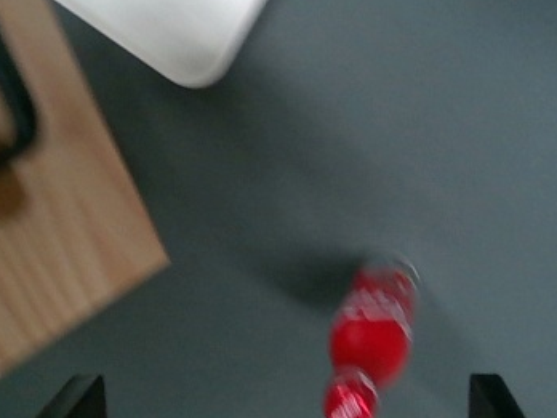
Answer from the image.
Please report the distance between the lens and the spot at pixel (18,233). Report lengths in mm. 275 millimetres or so.
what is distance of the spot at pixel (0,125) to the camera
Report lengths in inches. The camera is 11.1 inches from the spot at pixel (0,125).
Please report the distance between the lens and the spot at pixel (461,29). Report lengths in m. Estimated at 0.441 metres.
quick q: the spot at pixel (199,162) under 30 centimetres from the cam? no
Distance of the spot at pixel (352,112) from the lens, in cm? That's 48.1 centimetres.
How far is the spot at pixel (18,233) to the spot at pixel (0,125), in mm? Best guess: 49 millimetres.
